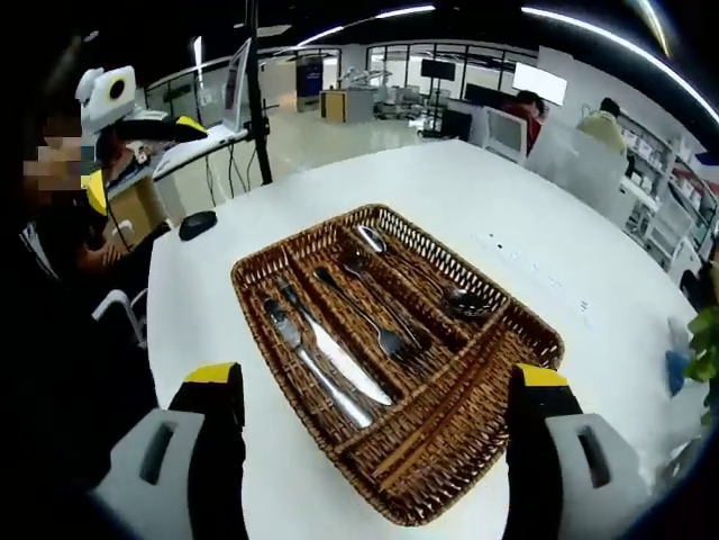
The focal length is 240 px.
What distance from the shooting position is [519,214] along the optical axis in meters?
0.476

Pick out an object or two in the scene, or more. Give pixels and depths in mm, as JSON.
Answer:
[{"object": "wicker cutlery tray", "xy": [472, 444], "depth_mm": 166}]

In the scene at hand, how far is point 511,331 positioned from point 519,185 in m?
0.556

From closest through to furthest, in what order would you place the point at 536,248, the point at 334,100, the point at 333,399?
the point at 333,399 < the point at 536,248 < the point at 334,100

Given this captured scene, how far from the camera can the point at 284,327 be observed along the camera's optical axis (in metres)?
0.266

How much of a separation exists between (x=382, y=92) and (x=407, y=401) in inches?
241.05

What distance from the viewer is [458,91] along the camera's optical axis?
4170 mm

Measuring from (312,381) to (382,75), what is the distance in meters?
6.194

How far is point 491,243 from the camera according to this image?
0.394 metres

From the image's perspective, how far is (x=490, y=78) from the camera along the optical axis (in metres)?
3.680

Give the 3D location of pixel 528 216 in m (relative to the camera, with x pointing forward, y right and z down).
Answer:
(0.474, 0.371, -0.109)

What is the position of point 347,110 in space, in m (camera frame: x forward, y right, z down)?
(4.237, -0.533, -3.170)

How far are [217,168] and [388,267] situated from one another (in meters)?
3.977

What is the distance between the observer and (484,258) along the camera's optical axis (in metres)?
0.365

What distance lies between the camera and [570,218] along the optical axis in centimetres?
49.0

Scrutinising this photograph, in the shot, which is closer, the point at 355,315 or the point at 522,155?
the point at 355,315

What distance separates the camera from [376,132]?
395.9cm

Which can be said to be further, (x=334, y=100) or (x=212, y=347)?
(x=334, y=100)
